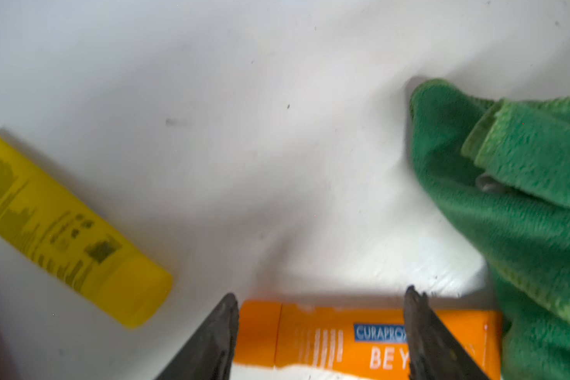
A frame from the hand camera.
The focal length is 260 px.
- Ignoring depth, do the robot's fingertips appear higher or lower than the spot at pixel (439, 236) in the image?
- lower
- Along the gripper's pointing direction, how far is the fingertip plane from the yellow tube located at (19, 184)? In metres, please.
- 0.068 m
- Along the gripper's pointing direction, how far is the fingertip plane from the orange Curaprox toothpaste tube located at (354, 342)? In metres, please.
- 0.023 m
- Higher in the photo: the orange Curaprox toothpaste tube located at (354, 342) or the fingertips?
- the fingertips
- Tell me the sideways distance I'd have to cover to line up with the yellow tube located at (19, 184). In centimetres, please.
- left by 17.8 cm
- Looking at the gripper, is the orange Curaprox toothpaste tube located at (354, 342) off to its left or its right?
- right
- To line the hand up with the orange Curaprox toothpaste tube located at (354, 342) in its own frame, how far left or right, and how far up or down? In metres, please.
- right by 0.020 m; down by 0.064 m
